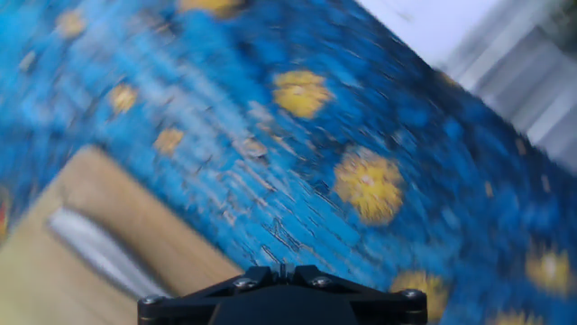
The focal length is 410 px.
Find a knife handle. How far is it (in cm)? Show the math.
Location: (95, 246)
Edges: (97, 271), (121, 244)
Size in the image = √((121 - 97)² + (271 - 244)²) = 36 px
True size ≈ 2.7 cm
Depth = focal length · true size / size in the image = 410 · 2.7 / 36 = 30.8 cm
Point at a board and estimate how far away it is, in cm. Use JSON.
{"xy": [45, 271], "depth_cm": 33.6}
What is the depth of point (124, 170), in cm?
35.5
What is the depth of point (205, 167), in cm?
35.7
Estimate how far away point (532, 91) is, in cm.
36.5
